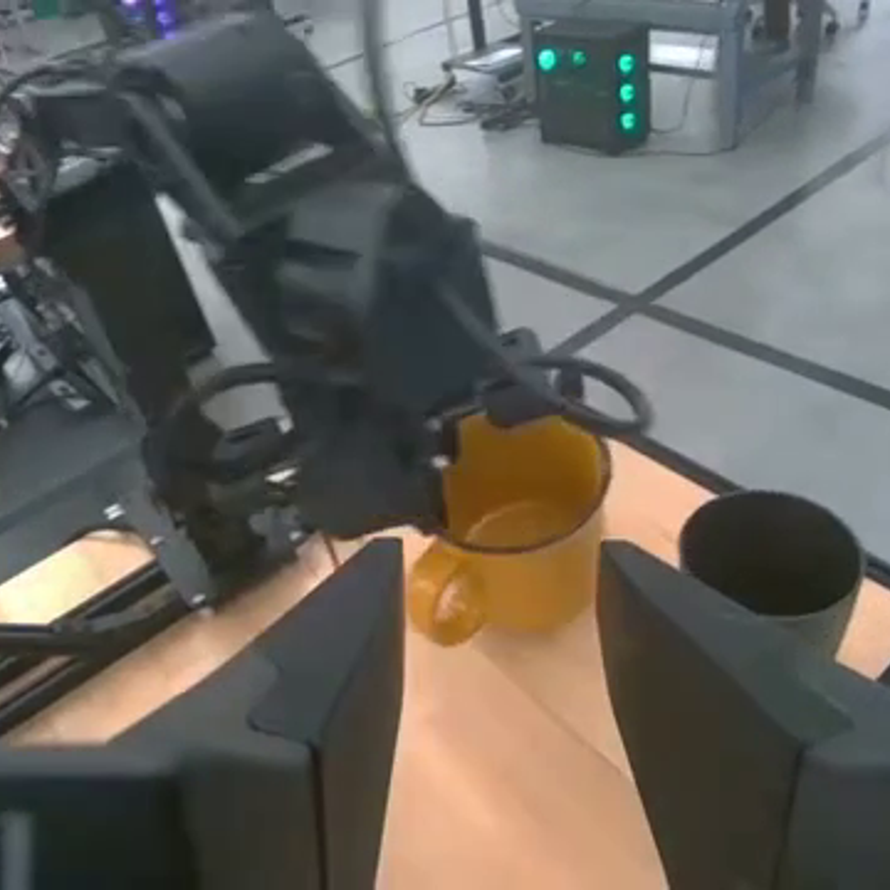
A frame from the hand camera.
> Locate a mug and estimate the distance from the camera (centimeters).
[522, 517], 53.8 cm
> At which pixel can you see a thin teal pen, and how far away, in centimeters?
thin teal pen not found
